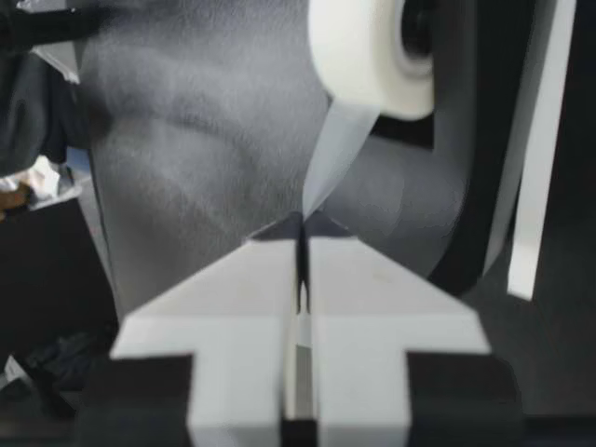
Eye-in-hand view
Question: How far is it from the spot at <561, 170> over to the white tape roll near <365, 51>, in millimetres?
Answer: The distance is about 78 mm.

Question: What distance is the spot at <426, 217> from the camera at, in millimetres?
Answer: 180 mm or so.

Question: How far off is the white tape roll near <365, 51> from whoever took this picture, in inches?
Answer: 5.6 in or so.

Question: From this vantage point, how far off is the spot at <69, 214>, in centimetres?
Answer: Looks like 282.1 cm.

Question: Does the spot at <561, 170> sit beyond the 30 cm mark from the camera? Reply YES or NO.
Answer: NO

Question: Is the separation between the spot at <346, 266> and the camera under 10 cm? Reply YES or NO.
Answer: YES

